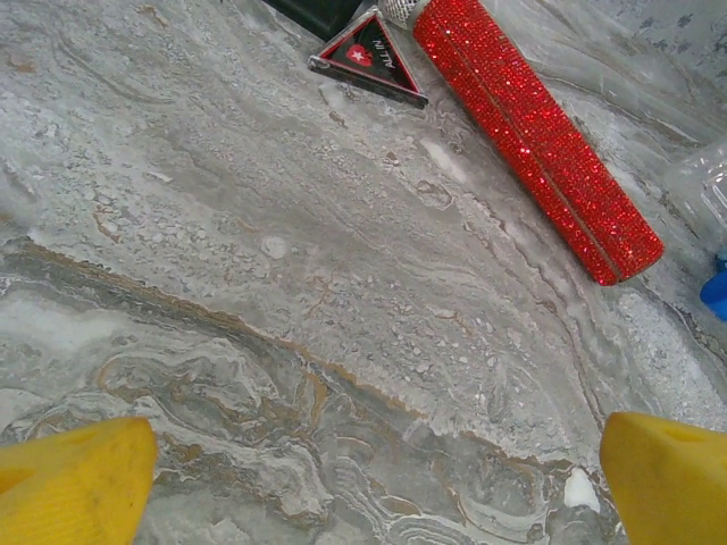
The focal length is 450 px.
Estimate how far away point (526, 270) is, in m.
0.243
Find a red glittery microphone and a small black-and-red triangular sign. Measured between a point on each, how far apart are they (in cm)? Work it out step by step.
Red glittery microphone: pixel (599, 221), depth: about 23.5 cm
Small black-and-red triangular sign: pixel (361, 57), depth: about 24.1 cm
Gap across the image: about 15.5 cm
Depth gap = 24.1 - 23.5 = 0.6 cm
Straight-line distance = sqrt(gap across the image^2 + depth gap^2) = sqrt(15.5^2 + 0.6^2) = 15.5 cm
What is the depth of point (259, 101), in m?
0.213
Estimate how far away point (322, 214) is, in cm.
20.4
